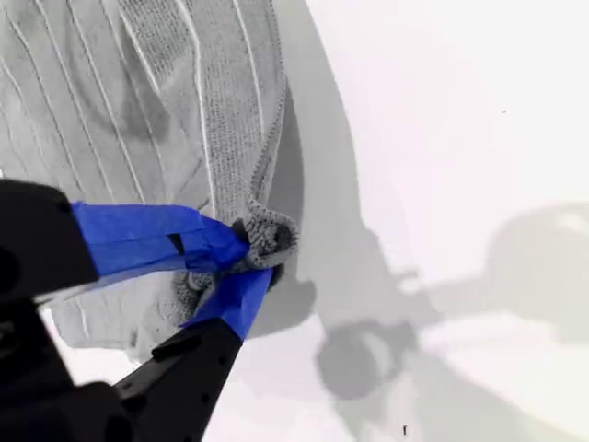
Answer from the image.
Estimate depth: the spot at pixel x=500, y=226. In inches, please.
Approx. 6.7 inches.
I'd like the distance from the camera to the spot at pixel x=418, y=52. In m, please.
Approx. 0.176 metres.
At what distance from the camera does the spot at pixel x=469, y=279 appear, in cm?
Approx. 18.0 centimetres.
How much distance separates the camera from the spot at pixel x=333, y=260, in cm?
Approx. 20.9 centimetres.
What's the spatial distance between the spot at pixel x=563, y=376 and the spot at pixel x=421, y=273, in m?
Approx. 0.068 metres.
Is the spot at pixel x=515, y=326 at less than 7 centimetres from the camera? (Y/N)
N.
